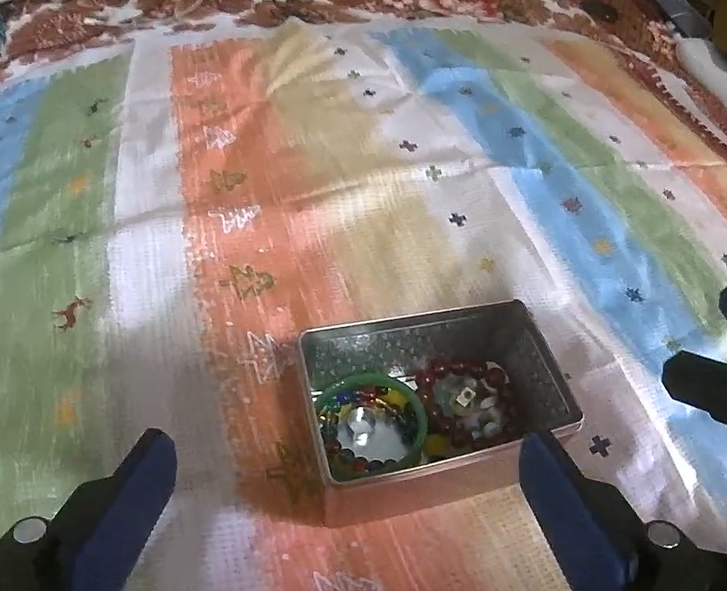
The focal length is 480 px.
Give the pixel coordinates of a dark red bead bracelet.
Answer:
[430,378]

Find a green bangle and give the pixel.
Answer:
(378, 376)

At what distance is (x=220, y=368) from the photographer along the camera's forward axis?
0.982 ft

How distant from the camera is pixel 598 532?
0.073m

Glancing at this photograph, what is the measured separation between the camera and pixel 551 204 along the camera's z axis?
453mm

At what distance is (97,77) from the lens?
0.534 meters

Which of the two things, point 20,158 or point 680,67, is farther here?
point 680,67

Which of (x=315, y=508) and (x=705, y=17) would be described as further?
(x=705, y=17)

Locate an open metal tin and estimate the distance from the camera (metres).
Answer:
[417, 320], 0.272 metres

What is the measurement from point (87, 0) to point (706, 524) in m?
1.146

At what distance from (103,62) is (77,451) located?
0.575 meters

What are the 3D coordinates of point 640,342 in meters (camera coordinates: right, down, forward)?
(0.233, 0.038, 0.354)

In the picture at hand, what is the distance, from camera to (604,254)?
0.422m

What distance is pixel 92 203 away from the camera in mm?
383

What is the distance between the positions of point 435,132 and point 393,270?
0.212 metres

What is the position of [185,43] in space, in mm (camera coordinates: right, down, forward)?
(-261, -376, 605)

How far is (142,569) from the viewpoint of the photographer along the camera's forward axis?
20.9cm

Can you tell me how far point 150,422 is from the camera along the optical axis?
0.266 m

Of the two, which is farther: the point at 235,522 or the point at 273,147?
the point at 273,147

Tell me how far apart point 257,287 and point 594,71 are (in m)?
0.755

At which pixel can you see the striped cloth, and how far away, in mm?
[261, 232], 382 mm
